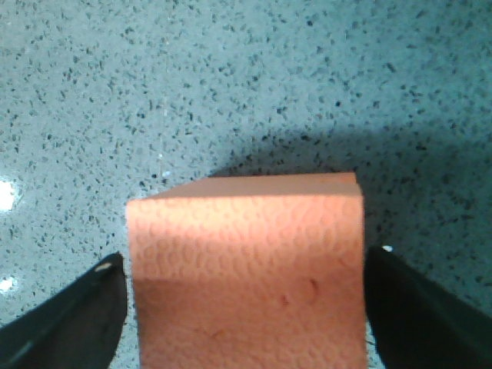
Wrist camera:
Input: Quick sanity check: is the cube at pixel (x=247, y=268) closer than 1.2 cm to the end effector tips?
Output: No
